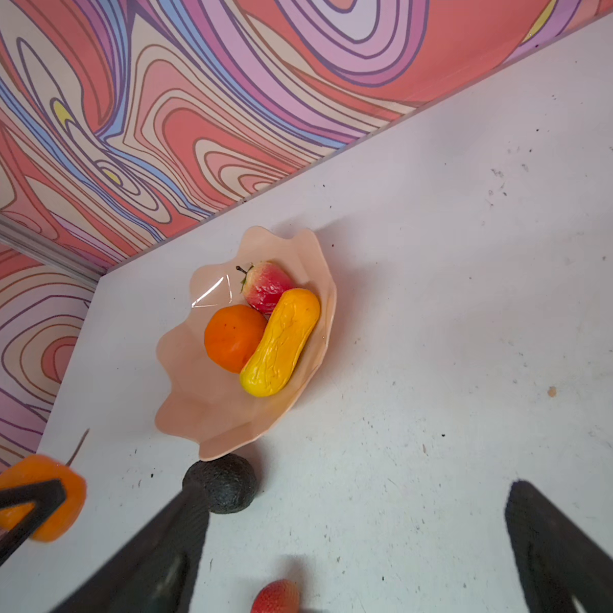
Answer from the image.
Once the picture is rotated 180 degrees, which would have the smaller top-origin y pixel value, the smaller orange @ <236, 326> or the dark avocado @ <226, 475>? The dark avocado
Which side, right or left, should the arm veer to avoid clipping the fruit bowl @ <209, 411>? Right
